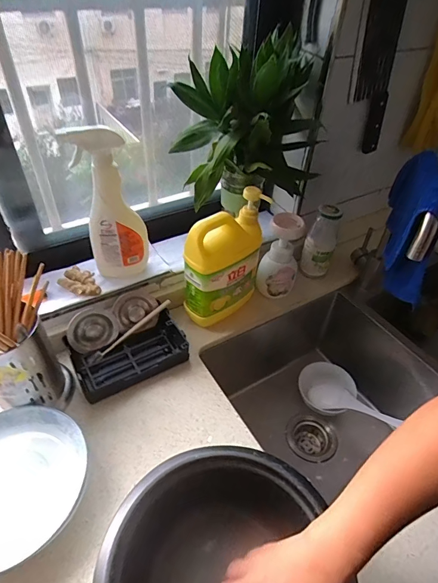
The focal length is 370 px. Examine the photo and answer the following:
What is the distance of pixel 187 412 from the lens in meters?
0.592

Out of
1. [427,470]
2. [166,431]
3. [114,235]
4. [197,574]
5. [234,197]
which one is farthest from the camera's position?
[234,197]

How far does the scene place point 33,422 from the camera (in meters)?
0.534

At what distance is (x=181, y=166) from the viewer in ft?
2.973

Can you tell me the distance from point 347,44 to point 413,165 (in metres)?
0.218

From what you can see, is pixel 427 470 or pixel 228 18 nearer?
pixel 427 470

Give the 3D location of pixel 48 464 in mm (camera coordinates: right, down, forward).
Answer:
(-227, 231, 491)

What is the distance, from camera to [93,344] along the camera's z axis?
64.0 centimetres

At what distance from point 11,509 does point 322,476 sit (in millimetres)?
557

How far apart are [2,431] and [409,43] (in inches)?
38.32

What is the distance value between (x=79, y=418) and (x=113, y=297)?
0.672 feet

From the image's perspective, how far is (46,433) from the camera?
0.522 meters

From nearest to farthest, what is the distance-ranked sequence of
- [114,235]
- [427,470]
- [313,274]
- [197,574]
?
[427,470], [197,574], [114,235], [313,274]

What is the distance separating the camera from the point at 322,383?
825 millimetres

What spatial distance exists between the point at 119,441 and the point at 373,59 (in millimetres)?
733

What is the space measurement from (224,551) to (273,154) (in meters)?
0.610

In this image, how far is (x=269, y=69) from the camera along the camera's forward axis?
0.492m

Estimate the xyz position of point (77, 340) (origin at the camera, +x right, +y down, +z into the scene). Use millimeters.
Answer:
(-242, 83, 629)

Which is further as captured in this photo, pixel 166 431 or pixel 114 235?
pixel 114 235

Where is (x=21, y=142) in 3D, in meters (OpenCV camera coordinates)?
(-0.365, -0.276, 0.681)

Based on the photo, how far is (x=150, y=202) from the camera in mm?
890

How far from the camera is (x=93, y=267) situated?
69.2cm

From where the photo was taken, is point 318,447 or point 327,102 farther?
point 318,447
